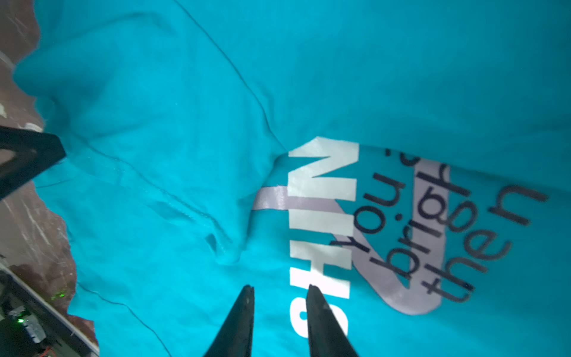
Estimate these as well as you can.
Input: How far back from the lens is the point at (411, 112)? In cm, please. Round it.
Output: 7 cm.
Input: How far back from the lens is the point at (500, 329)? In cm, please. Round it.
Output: 8 cm.
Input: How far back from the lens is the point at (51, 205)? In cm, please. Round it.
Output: 18 cm.
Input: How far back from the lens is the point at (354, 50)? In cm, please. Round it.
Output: 7 cm.
